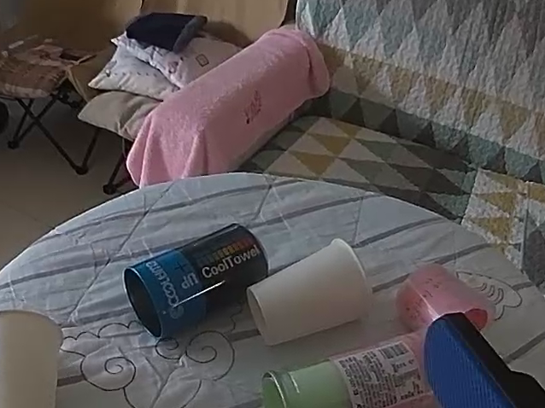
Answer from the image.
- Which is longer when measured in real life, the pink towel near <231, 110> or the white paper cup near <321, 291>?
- the pink towel
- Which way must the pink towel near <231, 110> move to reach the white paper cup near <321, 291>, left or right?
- right
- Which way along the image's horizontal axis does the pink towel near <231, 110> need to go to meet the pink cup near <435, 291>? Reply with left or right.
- right
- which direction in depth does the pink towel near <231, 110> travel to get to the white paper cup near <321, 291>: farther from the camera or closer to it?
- closer
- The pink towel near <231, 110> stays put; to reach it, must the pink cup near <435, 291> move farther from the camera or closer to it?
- farther
